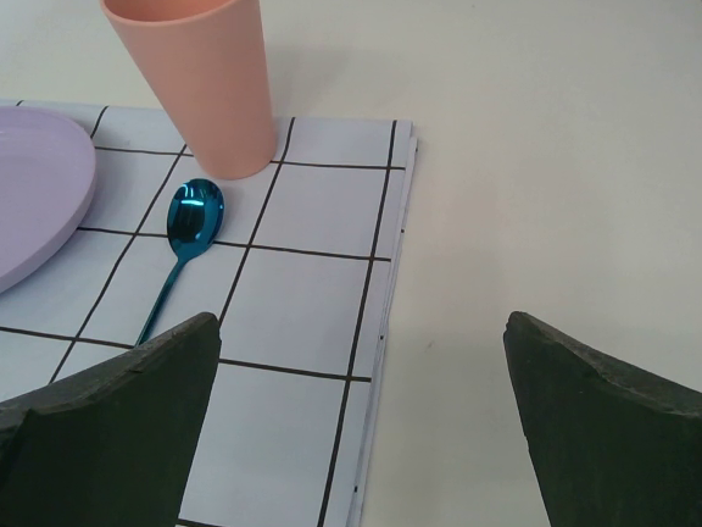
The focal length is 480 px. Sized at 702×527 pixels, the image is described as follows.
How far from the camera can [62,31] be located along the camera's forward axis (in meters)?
0.515

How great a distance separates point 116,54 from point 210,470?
16.88 inches

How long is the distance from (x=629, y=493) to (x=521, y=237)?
0.822 ft

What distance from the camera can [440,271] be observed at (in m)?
0.301

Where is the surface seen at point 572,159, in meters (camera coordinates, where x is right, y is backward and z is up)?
(0.169, -0.356, 0.079)

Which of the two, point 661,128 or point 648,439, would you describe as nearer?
point 648,439

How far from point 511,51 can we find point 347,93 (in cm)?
16.6

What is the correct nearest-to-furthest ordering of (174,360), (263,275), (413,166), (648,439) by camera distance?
(648,439)
(174,360)
(263,275)
(413,166)

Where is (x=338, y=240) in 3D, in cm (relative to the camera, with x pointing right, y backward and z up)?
(-0.8, -32.0, 1.5)

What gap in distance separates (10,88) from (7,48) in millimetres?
79

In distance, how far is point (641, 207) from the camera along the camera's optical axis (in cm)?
32.3

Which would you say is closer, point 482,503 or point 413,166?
point 482,503

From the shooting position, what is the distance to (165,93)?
0.956 ft

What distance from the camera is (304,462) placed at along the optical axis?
9.34 inches

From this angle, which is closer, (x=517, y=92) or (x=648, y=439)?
(x=648, y=439)

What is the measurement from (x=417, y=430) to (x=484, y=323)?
0.075m

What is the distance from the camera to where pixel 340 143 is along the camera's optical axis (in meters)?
0.378

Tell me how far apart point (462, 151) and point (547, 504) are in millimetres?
295

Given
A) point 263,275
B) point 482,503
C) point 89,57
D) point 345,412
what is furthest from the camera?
point 89,57

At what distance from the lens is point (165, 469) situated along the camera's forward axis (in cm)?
10.9

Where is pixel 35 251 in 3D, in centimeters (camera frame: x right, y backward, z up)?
(-19.6, -30.1, 0.7)

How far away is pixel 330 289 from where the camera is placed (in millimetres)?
298

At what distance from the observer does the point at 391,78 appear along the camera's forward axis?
42.9cm
